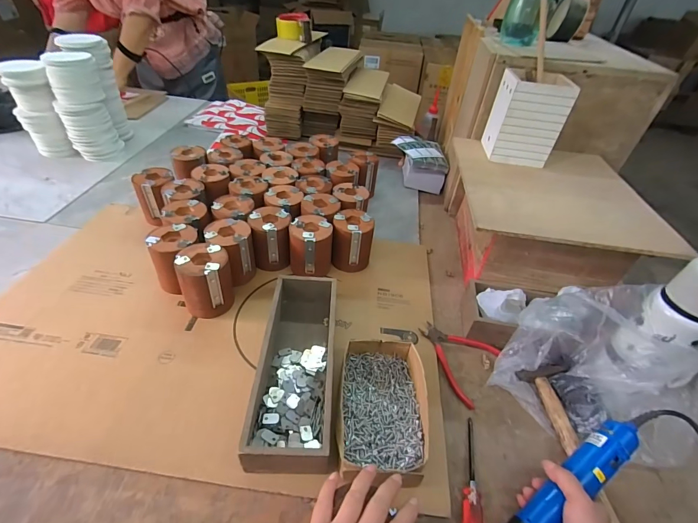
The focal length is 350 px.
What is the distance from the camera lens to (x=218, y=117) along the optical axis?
1152mm

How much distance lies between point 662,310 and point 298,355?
1.589 ft

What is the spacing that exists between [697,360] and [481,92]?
1.907ft

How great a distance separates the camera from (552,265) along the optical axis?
585 mm

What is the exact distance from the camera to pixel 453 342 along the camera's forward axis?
1.943ft

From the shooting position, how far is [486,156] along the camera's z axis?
0.701m

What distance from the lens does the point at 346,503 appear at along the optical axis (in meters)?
0.315

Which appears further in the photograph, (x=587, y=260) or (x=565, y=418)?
(x=587, y=260)

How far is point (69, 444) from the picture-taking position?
420 mm

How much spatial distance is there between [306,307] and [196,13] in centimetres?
131.1

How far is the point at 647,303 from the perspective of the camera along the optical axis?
1.457 ft

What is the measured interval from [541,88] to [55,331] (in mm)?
881

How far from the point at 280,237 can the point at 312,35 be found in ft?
2.421

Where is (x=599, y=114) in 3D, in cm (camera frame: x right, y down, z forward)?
(51.4, -30.2, 70.9)

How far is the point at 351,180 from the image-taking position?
79.2 centimetres

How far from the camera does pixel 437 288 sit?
27.56 inches

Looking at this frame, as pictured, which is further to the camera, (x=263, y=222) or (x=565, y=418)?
(x=263, y=222)

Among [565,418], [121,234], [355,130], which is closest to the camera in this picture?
[565,418]

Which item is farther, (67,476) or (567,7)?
(567,7)

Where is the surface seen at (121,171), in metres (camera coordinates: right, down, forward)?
(-0.587, -0.233, 0.895)

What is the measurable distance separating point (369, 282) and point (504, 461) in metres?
0.355

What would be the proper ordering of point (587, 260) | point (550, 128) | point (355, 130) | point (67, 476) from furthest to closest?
point (355, 130) → point (550, 128) → point (587, 260) → point (67, 476)

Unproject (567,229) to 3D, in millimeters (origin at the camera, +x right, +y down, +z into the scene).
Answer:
(348, -51, 552)
